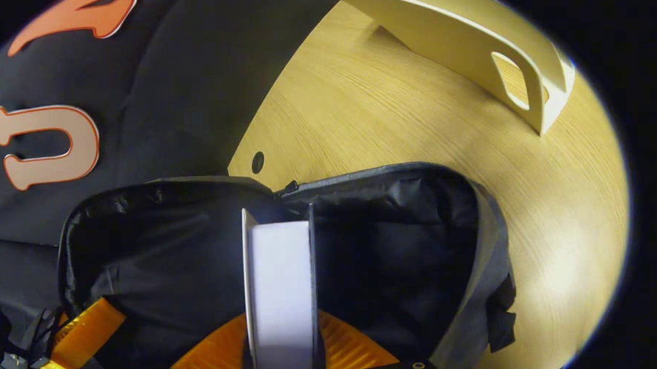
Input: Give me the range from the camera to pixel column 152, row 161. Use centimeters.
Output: 47.4 centimetres
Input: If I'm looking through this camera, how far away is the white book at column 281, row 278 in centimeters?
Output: 10.7 centimetres
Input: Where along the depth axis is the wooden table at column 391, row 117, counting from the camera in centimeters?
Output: 29.1 centimetres
